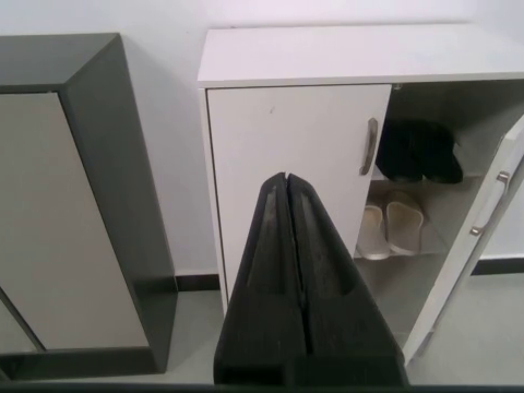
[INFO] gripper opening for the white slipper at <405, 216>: 0.083 meters
